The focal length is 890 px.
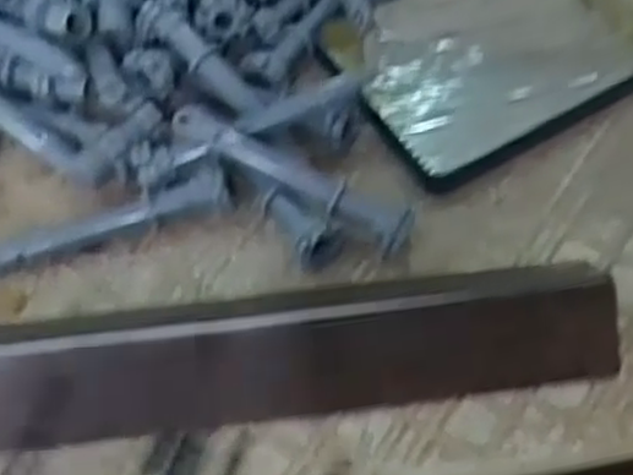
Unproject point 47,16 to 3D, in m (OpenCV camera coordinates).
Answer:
(-0.104, -0.086, 0.358)

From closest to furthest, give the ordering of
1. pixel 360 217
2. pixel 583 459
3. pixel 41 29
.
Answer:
1. pixel 583 459
2. pixel 360 217
3. pixel 41 29

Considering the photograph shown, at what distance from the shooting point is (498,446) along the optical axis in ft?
0.965

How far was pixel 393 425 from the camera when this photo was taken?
30.1cm

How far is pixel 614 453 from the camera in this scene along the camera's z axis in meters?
0.294

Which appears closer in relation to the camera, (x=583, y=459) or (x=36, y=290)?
(x=583, y=459)

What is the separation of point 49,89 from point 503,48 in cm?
19.1

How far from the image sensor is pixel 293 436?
11.77 inches

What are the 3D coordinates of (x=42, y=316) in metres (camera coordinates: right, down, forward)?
(-0.100, 0.029, 0.331)

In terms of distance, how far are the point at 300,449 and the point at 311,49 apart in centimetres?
17.5

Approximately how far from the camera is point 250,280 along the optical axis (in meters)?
0.336

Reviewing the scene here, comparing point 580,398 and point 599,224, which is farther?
point 599,224

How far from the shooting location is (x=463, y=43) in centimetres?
39.0

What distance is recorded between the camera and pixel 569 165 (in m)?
0.357

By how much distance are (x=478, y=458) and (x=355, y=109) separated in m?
0.153

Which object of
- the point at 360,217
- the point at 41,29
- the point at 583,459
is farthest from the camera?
the point at 41,29

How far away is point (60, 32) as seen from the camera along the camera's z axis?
0.358 meters

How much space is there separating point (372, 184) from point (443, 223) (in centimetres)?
3.3

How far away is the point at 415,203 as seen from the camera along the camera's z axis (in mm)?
351

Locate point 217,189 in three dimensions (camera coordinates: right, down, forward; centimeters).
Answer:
(-3.7, -1.8, 33.5)

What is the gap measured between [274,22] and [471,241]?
126 millimetres

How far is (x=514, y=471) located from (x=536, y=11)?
216 mm
